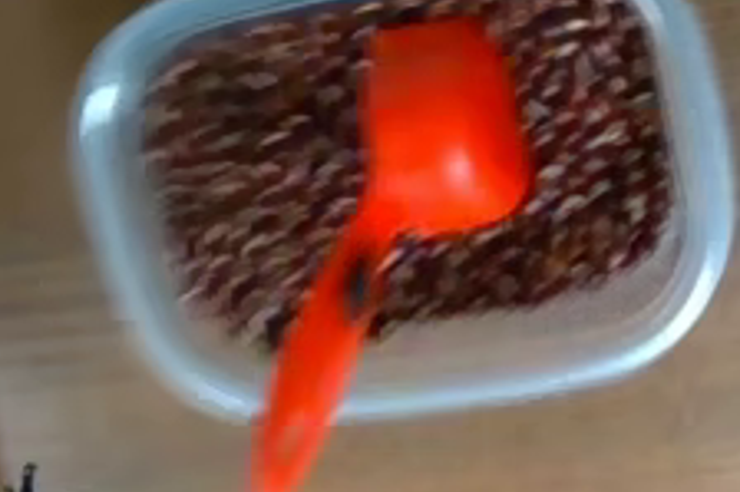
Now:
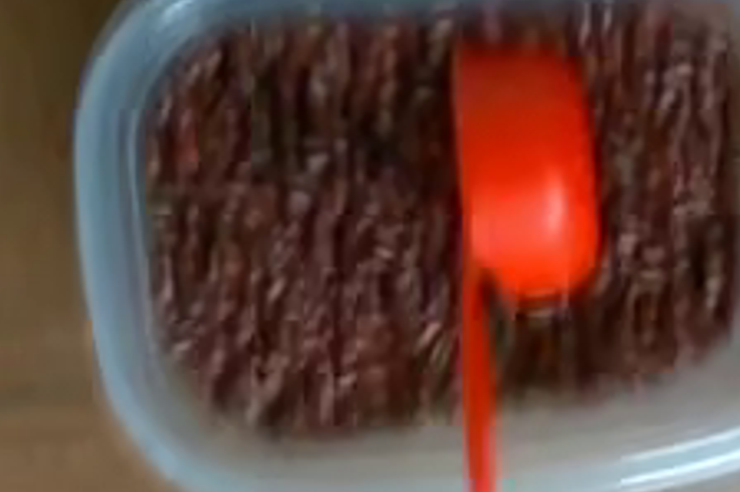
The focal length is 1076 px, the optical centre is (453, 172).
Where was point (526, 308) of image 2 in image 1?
[471, 233]
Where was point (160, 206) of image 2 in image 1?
[160, 187]
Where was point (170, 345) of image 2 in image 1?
[183, 291]
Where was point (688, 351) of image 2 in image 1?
[618, 258]
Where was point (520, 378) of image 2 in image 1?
[473, 287]
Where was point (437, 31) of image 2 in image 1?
[366, 8]
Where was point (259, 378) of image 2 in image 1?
[254, 309]
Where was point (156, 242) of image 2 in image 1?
[162, 215]
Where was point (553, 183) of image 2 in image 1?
[459, 144]
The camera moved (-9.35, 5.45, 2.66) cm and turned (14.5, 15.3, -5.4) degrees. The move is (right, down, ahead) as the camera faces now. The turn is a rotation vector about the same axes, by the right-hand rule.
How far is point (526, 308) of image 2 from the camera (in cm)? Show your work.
Same point in image 1: (471, 233)
Lens distortion: small
Without the rotation = (471, 233) rotated by (-14.5, -15.3, 5.4) degrees = (150, 512)
Parallax in x = 150 − 526 = -376 px
Pixels from centre = 150 − 453 = -303 px
Depth = (focal length × move right − pixels from centre × move ahead) ÷ parallax = (1076 × (-9.35) − (-303) × 2.66) ÷ (-376) = (-10060.6 − (-805.98)) ÷ (-376) = -9254.62 ÷ (-376) = 24.6 cm
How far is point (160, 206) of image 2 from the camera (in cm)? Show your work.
Same point in image 1: (160, 187)
Lens distortion: small
Without the rotation = (160, 187) rotated by (-14.5, -15.3, 5.4) degrees = (-215, 439)
Parallax in x = -215 − 160 = -375 px
Pixels from centre = -215 − 453 = -668 px
Depth = (focal length × move right − pixels from centre × move ahead) ÷ parallax = (1076 × (-9.35) − (-668) × 2.66) ÷ (-375) = (-10060.6 − (-1776.88)) ÷ (-375) = -8283.72 ÷ (-375) = 22.1 cm
